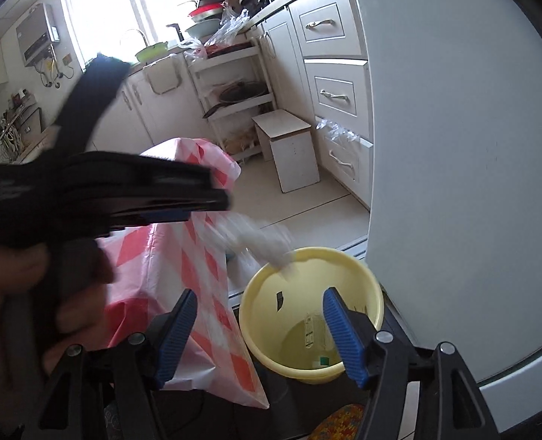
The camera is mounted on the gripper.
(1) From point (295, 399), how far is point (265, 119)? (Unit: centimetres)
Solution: 107.0 centimetres.
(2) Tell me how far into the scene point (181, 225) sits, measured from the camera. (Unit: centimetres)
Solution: 30.7 centimetres.
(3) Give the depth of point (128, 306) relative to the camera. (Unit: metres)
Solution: 0.154 metres.
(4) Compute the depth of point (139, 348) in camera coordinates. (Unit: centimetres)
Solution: 6.2 centimetres.
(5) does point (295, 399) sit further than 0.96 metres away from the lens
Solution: No.
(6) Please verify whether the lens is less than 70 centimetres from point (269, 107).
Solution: No.
